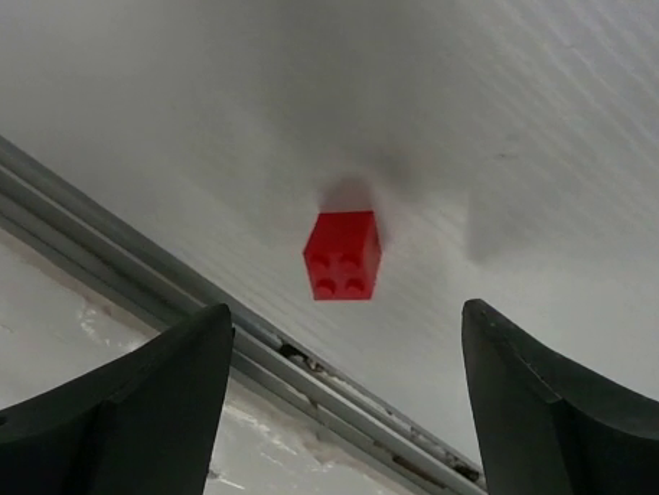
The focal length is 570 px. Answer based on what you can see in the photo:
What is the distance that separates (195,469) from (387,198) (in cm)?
8.0

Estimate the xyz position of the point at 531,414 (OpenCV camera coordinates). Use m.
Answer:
(0.030, 0.025, 0.084)

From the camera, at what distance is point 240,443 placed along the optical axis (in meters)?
0.232

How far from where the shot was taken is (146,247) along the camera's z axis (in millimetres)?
183

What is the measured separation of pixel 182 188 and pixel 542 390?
4.56 inches

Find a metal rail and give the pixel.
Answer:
(46,186)

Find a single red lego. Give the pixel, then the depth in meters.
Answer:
(343, 254), 0.144 meters

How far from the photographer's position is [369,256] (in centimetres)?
15.1

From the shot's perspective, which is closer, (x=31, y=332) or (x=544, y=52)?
(x=544, y=52)

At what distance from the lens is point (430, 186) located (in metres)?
0.147

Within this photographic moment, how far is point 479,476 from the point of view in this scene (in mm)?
220

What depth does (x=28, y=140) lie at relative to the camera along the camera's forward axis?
0.167 m

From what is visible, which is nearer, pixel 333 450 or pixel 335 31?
pixel 335 31

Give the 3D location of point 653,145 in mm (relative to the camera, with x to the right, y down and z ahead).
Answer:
(76, -24, 128)

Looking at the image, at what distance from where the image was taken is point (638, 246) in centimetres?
14.4

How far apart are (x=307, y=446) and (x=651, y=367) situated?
5.03 inches

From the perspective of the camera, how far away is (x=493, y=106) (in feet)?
0.430

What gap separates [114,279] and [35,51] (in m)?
0.077

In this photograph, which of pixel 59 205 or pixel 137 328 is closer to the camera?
pixel 59 205
